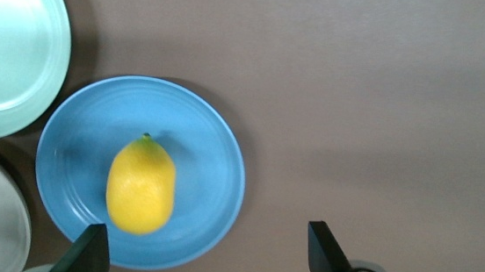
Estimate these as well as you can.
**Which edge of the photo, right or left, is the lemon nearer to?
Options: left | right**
left

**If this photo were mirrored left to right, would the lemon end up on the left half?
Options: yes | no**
no

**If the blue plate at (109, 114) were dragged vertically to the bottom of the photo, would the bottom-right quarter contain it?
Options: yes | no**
no

